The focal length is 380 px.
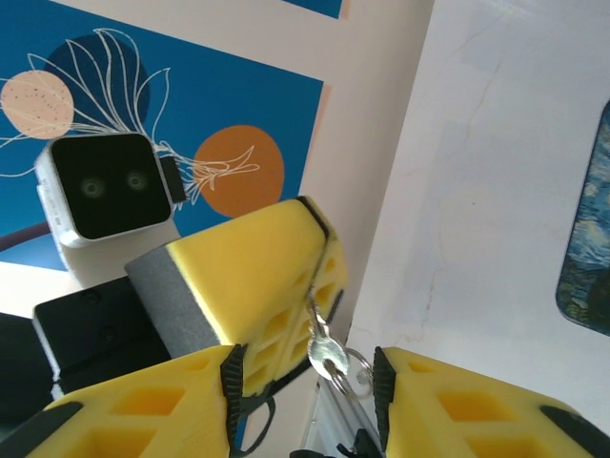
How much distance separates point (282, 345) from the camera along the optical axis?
11.2 cm

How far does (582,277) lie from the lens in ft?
0.646

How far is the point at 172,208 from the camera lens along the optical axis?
0.169m

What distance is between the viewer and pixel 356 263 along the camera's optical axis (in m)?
0.721

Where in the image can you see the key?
[327, 355]

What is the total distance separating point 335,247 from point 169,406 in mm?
54

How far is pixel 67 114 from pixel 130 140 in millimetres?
537

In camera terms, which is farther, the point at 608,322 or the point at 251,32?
the point at 251,32

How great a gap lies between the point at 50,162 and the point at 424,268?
42.2 cm

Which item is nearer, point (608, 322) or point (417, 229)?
point (608, 322)

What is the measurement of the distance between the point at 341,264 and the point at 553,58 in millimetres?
356

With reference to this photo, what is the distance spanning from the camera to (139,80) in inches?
23.54

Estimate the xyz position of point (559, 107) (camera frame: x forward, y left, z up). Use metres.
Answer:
(0.323, -0.223, 0.106)

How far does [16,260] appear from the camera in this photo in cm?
59.7

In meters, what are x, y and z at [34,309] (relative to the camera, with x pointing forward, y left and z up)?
(0.121, 0.088, -0.026)

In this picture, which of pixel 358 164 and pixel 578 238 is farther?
pixel 358 164

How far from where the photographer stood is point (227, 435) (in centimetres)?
7.9

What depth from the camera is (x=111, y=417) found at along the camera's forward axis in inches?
2.36
